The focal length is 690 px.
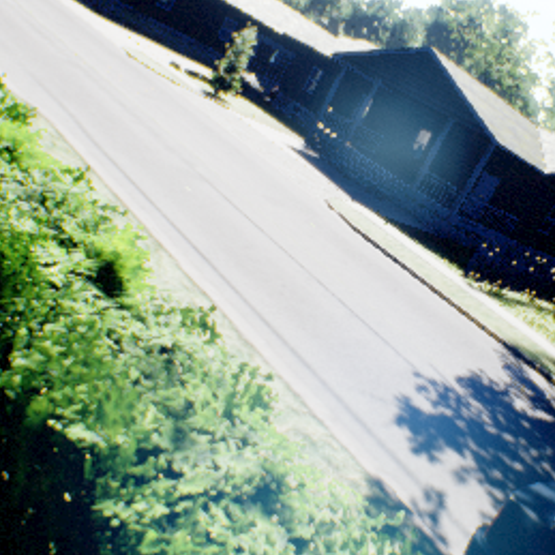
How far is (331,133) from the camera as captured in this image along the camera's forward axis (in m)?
33.3

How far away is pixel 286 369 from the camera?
29.5 feet

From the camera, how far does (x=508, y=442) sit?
10.2 metres

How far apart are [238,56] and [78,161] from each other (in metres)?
22.7

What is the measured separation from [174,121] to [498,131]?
13.4 m

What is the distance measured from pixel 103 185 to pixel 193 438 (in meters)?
9.24

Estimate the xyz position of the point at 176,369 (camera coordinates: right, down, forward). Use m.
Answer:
(-0.53, 0.51, 4.01)

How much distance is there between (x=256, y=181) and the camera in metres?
19.2

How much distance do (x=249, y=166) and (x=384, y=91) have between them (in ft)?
64.6

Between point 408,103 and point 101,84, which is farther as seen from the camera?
point 408,103

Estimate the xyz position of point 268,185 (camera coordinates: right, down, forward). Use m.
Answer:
(-0.14, -2.64, 19.56)

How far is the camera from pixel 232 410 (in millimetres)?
3598

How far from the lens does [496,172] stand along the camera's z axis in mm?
31805

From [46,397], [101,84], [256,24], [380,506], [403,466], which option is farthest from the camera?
[256,24]

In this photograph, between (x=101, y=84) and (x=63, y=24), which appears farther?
(x=63, y=24)

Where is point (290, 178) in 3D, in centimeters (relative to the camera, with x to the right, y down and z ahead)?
(53, -323, 2229)

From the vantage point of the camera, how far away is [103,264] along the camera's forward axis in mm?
4776

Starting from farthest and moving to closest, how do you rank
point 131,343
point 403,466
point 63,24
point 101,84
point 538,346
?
point 63,24 → point 101,84 → point 538,346 → point 403,466 → point 131,343

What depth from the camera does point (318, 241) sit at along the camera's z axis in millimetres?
16329

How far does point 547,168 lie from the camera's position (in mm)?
29186

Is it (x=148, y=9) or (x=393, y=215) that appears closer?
(x=393, y=215)

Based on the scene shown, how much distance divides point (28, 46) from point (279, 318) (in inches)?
573

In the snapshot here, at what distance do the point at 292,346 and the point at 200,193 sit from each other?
6.20 m
